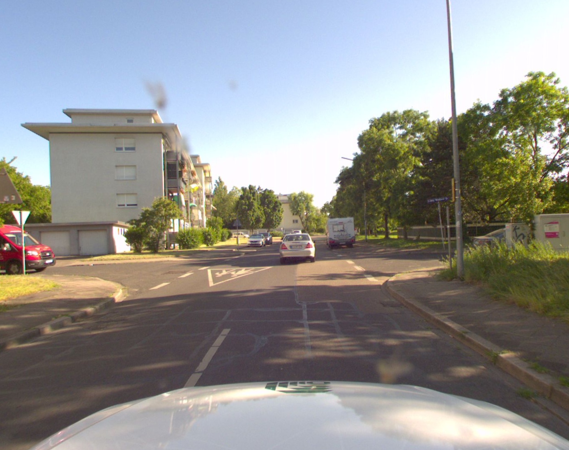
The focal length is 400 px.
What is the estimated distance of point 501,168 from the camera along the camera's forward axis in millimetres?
14480

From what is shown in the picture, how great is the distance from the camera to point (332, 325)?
21.9ft

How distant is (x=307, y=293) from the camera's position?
32.4ft

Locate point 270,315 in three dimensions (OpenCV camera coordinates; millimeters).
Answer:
(-267, 1675, 7469)

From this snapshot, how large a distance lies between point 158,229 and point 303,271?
2116 centimetres

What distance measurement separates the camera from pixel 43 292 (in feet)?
37.8

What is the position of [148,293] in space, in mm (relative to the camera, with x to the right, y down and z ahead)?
(-3915, 1949, 11529)

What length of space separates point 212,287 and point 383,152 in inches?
916

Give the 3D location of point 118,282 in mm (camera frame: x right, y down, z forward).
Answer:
(-6211, 2145, 15040)

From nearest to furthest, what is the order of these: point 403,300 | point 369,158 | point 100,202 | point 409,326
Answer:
point 409,326, point 403,300, point 369,158, point 100,202

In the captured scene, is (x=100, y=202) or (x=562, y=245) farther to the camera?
(x=100, y=202)

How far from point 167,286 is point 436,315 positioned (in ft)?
28.7

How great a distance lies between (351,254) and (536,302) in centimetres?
1800

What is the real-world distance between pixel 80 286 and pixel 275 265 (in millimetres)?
8133

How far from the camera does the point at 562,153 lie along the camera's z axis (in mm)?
25013

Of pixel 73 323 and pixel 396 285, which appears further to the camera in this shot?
pixel 396 285

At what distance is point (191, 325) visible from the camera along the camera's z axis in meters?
6.92

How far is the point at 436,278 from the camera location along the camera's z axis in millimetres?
11341

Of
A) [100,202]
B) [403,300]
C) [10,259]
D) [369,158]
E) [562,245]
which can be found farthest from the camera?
[100,202]

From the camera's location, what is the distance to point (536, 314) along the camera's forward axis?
632 cm

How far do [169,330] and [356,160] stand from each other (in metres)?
29.5

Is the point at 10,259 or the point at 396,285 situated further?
the point at 10,259

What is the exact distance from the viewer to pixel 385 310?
26.2ft
